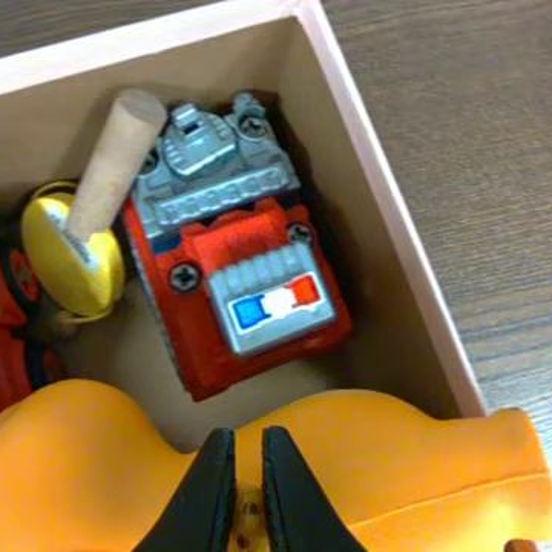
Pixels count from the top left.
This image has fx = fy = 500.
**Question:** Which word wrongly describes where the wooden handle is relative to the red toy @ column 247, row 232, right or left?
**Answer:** right

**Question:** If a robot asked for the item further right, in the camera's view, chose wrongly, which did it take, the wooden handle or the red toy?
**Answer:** the wooden handle

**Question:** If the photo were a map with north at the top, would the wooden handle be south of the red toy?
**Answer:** no

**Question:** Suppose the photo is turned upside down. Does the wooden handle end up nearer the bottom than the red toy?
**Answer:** yes

